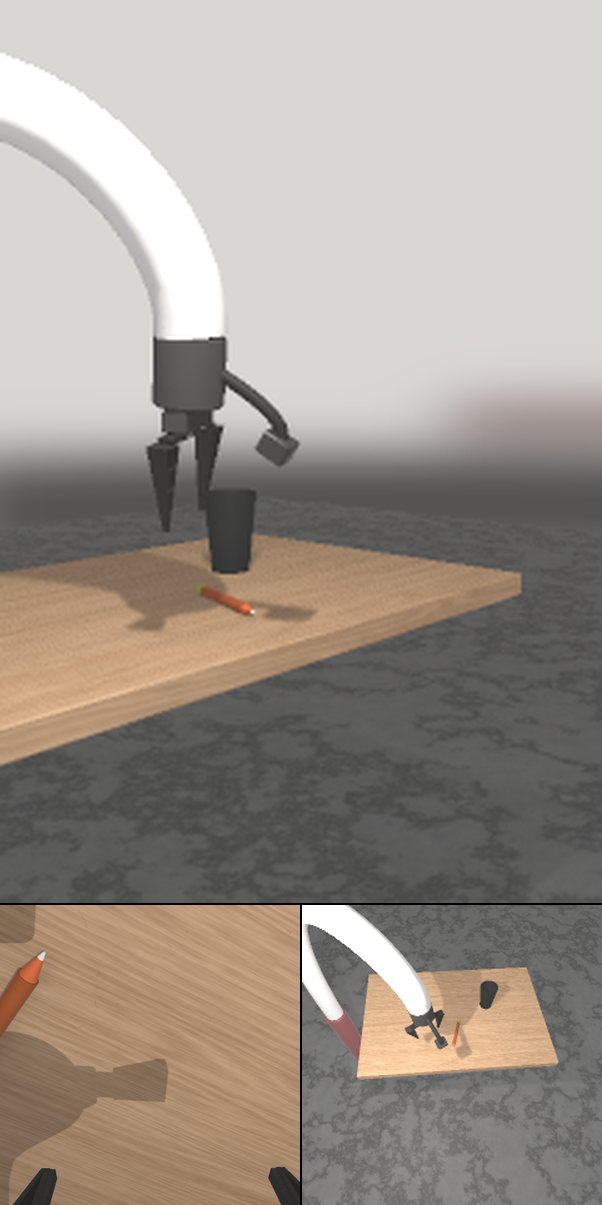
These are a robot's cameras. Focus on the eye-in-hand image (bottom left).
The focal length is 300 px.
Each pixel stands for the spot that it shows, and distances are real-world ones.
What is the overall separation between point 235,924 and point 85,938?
0.087 metres

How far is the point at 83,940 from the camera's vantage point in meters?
0.181

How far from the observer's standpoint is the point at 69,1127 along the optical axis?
27.5 centimetres

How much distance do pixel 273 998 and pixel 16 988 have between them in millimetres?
162

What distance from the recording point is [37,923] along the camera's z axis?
0.178 metres

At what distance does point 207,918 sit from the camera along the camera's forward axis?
0.169 metres

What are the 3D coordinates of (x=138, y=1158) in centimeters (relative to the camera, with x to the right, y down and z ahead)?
(-1.1, 10.0, 29.0)

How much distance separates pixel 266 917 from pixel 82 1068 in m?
0.160

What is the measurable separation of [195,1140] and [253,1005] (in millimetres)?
133

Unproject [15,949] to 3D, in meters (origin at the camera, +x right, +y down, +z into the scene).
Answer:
(-0.085, -0.067, 0.187)

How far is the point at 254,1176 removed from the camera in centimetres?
28.9

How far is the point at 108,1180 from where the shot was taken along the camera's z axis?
31.5 centimetres

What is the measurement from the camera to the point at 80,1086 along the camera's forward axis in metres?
0.246

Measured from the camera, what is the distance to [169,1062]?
22.5 centimetres

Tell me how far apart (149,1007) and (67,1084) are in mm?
99

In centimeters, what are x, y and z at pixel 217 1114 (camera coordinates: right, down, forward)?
(5.5, 4.9, 24.9)

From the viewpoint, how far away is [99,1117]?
0.264 meters
